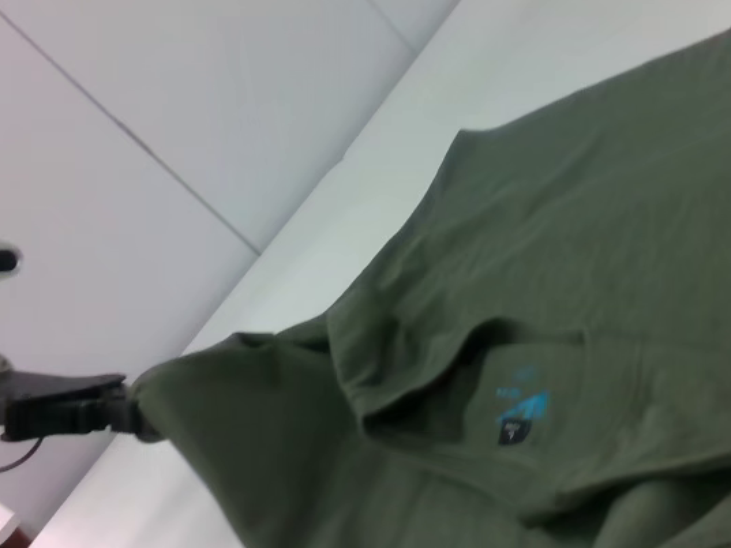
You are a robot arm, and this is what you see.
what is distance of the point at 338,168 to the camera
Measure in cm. 106.5 cm
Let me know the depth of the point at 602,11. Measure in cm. 72.8 cm
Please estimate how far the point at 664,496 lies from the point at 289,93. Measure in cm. 87.0 cm
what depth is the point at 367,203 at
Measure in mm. 860 mm
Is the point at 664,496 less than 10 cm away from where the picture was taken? No
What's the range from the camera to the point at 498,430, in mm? 419 mm
